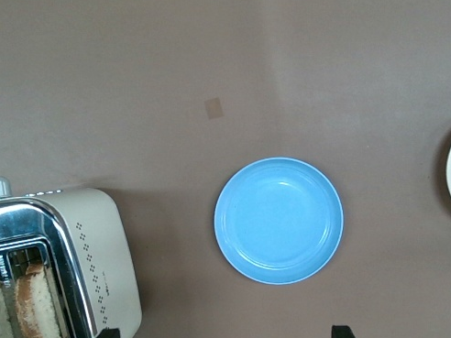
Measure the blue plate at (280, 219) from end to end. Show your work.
True span ≈ 20.0 cm
Edges: (214, 220), (343, 220)
Span in the image = 343 − 214 = 129 px
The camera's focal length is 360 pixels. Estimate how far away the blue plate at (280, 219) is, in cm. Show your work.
Distance from the camera = focal length × true span ÷ span in the image = 360 × 20.0 ÷ 129 = 55.8 cm
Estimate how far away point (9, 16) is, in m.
0.531
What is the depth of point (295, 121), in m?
0.556
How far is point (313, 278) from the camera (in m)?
0.583
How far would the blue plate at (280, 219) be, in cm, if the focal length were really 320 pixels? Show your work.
Distance from the camera = focal length × true span ÷ span in the image = 320 × 20.0 ÷ 129 = 49.6 cm
